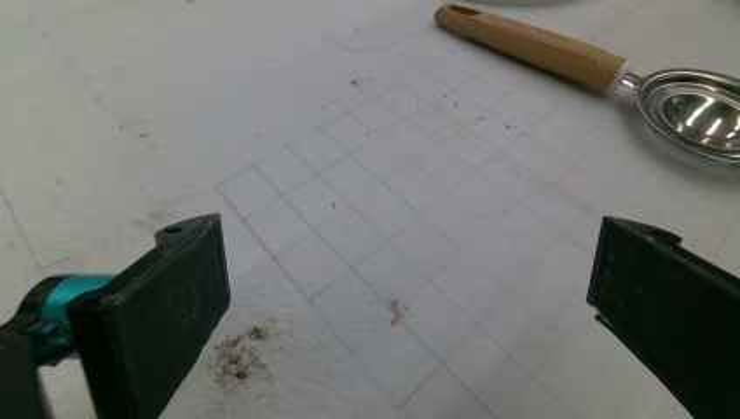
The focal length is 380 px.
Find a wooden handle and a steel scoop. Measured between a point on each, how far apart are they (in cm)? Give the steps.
Wooden handle: at (564, 56), depth ≈ 21.5 cm
Steel scoop: at (686, 98), depth ≈ 20.3 cm
Gap in the image plane ≈ 6.6 cm
Depth gap = 21.5 - 20.3 = 1.2 cm
Distance = √(gap in the image plane² + depth gap²) = √(6.6² + 1.2²) = 6.7 cm
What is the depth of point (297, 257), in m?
0.151
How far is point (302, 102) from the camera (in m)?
0.207
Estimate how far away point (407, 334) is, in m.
0.134
